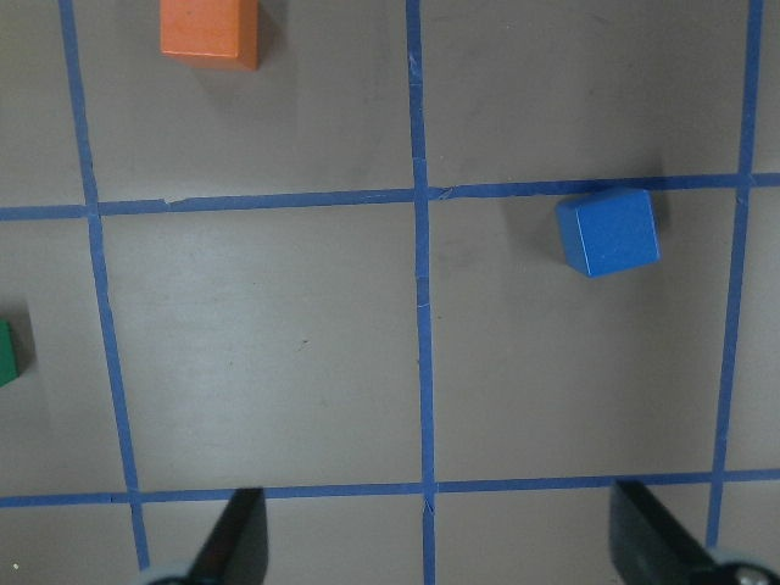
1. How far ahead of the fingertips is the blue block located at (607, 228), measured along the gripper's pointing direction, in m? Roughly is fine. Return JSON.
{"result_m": 0.22}
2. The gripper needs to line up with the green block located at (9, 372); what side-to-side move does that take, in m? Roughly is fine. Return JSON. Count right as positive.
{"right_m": -0.31}
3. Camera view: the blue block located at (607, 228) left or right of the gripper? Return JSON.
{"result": "right"}
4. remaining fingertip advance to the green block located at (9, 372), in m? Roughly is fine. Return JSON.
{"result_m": 0.27}
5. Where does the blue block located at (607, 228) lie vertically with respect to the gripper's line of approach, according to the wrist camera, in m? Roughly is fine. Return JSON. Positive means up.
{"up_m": 0.08}
